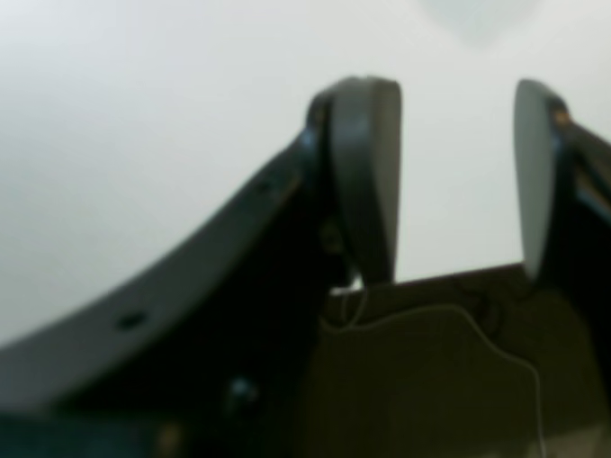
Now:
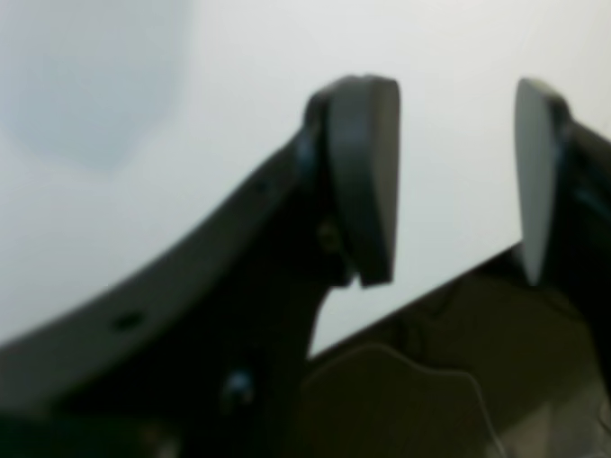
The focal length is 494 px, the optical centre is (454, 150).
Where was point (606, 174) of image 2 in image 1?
on the gripper
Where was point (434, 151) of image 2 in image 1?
out of view
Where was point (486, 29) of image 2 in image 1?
out of view
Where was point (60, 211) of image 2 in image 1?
[442, 66]
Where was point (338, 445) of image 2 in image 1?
[400, 388]
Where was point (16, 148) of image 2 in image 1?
[425, 7]
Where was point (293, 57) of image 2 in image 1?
out of view
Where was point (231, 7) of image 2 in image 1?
out of view
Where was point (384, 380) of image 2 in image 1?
[456, 345]
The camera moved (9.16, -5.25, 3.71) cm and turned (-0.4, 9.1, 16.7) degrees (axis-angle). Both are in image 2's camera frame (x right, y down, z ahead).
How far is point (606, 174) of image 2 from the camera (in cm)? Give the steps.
Same point in image 1: it moves with the camera, so can't triangulate
Estimated depth ≈ 8.2 cm
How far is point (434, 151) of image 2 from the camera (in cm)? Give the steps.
Same point in image 1: out of view, so can't triangulate
Estimated depth ≈ 22.8 cm
